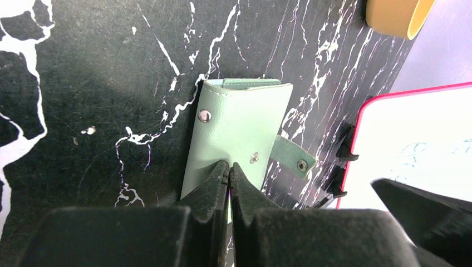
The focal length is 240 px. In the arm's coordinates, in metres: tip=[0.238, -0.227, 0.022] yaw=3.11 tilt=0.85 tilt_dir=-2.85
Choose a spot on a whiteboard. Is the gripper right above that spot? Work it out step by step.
Whiteboard: at (412, 146)
Spot straight below the gripper: (216, 157)
Offset right in the picture ~ 0.346 m
Offset up in the picture ~ -0.142 m, ignoring height (the point only appears above the landing spot because of the viewpoint)
Picture right, in the arm's axes = (cos(yaw), sin(yaw)) = (cos(3.11), sin(3.11)) = (-1.000, 0.032)
Picture up, in the arm's axes = (-sin(yaw), cos(yaw)) = (-0.032, -1.000)
Move = offset right * picture right + offset up * picture up = 0.346 * (-1.000, 0.032) + (-0.142) * (-0.032, -1.000) = (-0.341, 0.153) m
Goal = tip + move = (0.238, -0.227) + (-0.341, 0.153) = (-0.103, -0.074) m
Length of the move = sqrt((-0.341)**2 + 0.153**2) = 0.374 m
Lined up (within 0.02 m)? 0.374 >= 0.02, so no
